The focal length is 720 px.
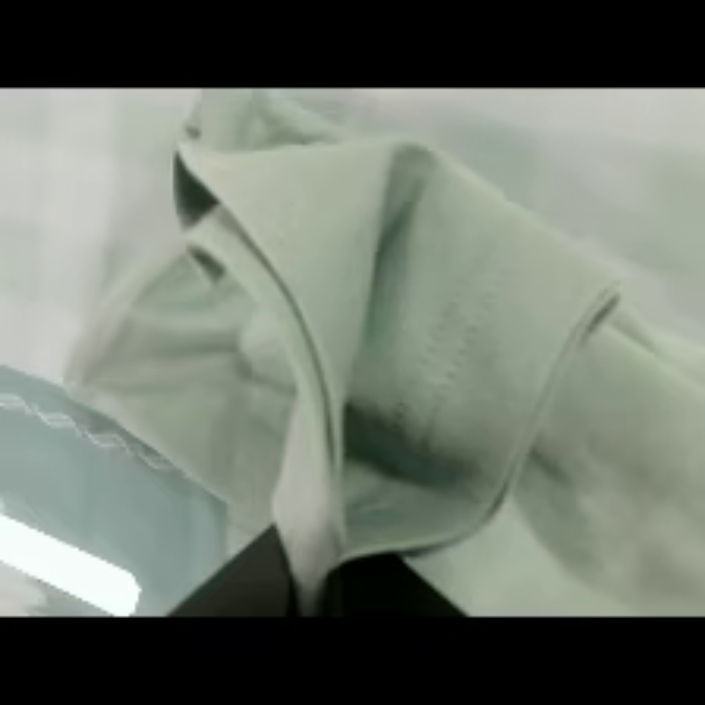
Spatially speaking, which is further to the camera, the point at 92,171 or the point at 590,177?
the point at 92,171

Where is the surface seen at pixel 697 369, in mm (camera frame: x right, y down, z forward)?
(133, -8, 247)

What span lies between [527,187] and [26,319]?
10.26 inches

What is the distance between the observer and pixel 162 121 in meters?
0.332

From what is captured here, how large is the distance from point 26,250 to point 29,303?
0.028 metres

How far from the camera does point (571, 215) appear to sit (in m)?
0.257

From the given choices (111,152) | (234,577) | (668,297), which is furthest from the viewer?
(111,152)

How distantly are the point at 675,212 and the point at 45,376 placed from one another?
11.94 inches

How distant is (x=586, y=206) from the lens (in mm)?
254

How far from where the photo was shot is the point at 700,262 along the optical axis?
0.241m

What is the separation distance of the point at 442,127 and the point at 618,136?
0.205 ft

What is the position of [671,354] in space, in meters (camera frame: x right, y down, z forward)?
(0.126, -0.014, 0.250)

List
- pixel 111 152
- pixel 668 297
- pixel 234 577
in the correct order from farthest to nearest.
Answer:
pixel 111 152, pixel 668 297, pixel 234 577

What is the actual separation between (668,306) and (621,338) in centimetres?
1.8

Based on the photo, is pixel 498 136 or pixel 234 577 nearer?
pixel 234 577

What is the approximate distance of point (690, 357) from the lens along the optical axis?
0.247 m

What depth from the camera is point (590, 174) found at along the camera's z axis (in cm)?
25.3

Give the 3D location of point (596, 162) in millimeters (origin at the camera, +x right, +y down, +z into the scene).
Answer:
(101, -81, 252)

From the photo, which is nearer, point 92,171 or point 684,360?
point 684,360

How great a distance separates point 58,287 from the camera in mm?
372

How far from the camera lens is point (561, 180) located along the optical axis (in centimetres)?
25.8

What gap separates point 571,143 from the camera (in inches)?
10.04

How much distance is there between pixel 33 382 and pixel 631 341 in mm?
296
